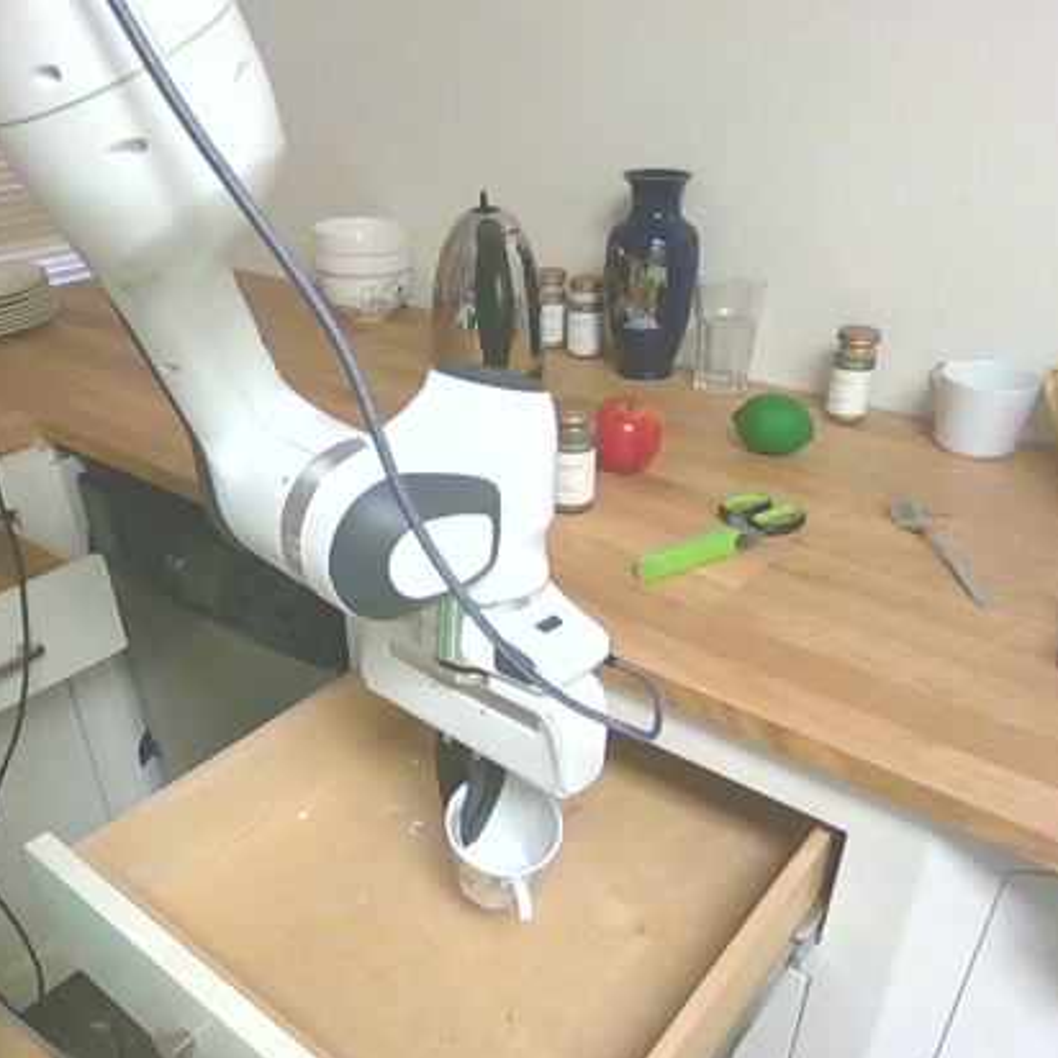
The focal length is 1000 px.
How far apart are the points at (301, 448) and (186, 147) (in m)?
0.202
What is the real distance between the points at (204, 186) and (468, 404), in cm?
20.2
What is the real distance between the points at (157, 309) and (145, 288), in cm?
4.8
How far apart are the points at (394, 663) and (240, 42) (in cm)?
41.7
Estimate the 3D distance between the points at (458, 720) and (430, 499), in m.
0.206
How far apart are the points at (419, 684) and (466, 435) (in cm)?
21.1
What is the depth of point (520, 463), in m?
0.571
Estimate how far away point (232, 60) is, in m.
0.374
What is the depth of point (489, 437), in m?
0.556
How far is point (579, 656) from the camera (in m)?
0.604
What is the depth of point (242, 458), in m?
0.576
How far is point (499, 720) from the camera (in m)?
0.650
